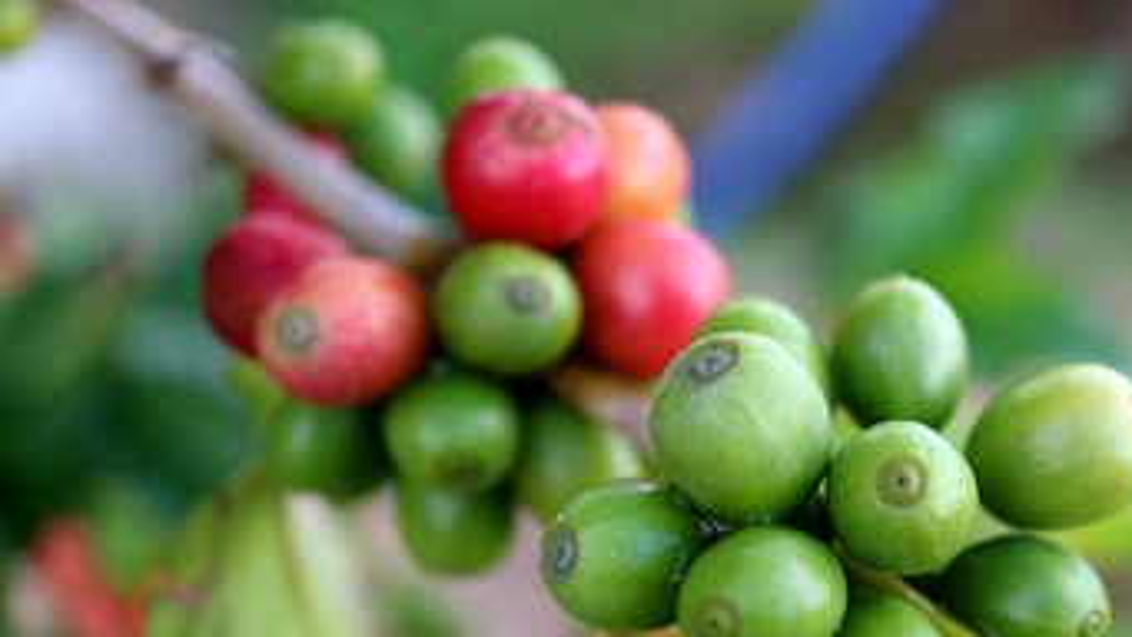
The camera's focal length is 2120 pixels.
Let's figure out how wide the red coffee cherry at <526, 167> is.
1.4 cm
What's the grasp width for the cluster of red coffee berries at <489, 300>?
4.4 cm
For the log: distance between the cluster of green coffee berries at <828, 509> and the cluster of red coffee berries at <489, 300>?
3.9 cm
please estimate depth for the cluster of green coffee berries at <828, 509>
15.7 cm
